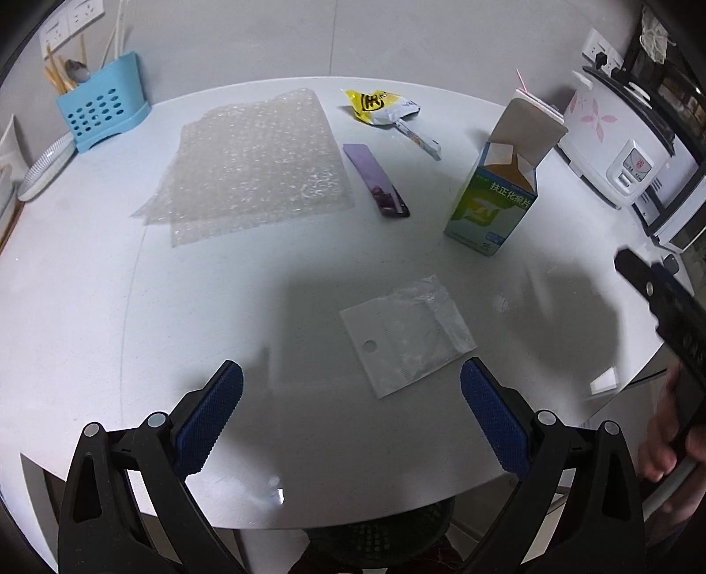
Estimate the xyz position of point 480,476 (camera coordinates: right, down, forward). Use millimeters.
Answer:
(85, 122, 132)

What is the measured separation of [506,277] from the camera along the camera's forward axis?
0.666ft

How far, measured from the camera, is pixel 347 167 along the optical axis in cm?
23.9

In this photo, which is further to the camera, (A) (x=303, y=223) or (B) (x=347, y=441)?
(A) (x=303, y=223)

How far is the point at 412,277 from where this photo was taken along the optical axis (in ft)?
0.63

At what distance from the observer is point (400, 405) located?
151 mm

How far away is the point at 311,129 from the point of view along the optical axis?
0.878 feet

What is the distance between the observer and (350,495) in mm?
124

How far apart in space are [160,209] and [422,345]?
25.0cm

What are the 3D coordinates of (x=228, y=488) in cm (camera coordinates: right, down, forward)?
(-7.2, 11.6, 11.6)

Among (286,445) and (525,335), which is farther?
(525,335)

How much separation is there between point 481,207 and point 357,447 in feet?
0.59

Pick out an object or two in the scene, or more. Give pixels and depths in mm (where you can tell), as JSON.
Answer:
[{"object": "open box", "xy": [493, 198], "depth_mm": 163}, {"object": "plastic bag", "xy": [407, 333], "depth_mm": 173}, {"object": "bubble wrap", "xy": [256, 163], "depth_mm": 232}, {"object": "bench", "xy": [88, 309]}]

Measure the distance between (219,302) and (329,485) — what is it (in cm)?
13.5

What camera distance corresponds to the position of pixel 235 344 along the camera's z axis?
157 mm

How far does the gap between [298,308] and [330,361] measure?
40mm

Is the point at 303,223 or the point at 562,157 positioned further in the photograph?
the point at 562,157

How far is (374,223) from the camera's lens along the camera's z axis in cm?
21.1
